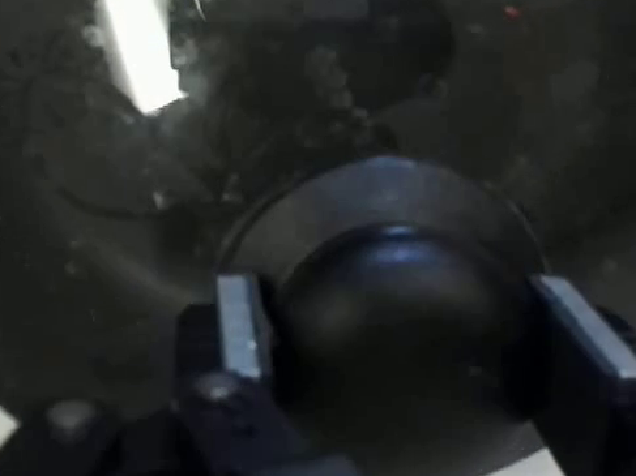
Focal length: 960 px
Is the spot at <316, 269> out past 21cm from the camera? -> no
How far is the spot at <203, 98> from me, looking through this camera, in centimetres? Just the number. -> 19.2
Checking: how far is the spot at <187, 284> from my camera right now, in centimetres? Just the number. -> 20.3
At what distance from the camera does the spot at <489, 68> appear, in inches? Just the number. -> 7.7
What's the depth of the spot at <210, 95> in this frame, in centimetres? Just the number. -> 19.2
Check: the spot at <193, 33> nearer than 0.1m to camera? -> no
